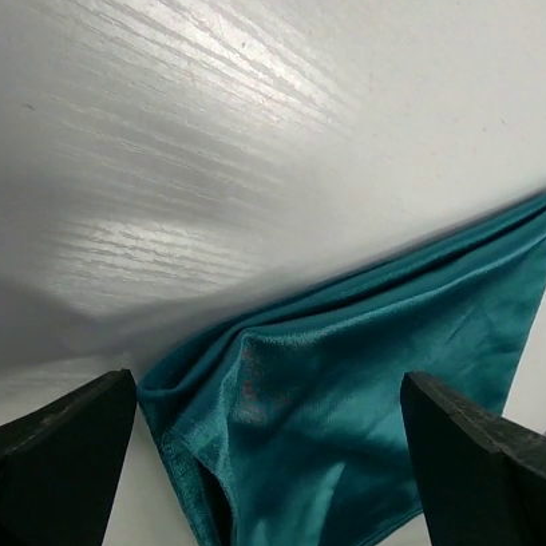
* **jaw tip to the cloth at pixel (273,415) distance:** 6 centimetres
